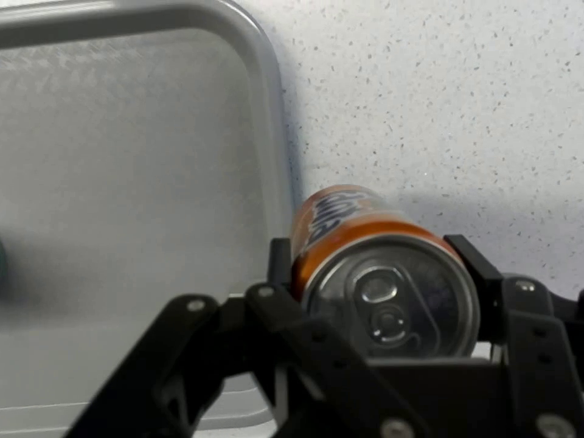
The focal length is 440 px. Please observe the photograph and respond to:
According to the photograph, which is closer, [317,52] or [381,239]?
[381,239]

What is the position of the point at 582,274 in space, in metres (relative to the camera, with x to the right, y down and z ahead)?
(0.206, 0.039, 0.318)

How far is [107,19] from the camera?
0.27 metres

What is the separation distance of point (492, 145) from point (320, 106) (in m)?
0.12

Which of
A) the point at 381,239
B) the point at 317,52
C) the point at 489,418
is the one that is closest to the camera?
the point at 489,418

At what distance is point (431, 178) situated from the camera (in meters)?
0.30

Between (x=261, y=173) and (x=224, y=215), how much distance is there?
4.0 cm

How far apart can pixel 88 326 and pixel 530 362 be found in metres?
0.32

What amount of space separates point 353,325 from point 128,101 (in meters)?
0.22

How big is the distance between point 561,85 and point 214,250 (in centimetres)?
25.3

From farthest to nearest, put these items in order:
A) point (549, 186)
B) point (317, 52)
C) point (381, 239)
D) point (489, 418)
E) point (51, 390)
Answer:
point (51, 390) → point (549, 186) → point (317, 52) → point (381, 239) → point (489, 418)

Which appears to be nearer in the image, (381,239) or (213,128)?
(381,239)

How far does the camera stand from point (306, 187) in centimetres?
30.5

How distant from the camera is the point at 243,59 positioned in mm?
280

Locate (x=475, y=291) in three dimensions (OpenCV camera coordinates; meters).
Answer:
(0.057, 0.022, 0.138)

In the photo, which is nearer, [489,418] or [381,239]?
[489,418]

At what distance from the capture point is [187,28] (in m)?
0.28

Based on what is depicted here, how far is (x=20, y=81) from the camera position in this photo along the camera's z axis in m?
0.29

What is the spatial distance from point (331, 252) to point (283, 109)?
174 millimetres

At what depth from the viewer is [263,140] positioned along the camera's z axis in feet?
0.95

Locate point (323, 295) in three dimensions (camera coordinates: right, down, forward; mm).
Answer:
(10, 24, 141)

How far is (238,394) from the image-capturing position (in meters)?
0.34

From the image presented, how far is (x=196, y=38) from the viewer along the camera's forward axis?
278 mm
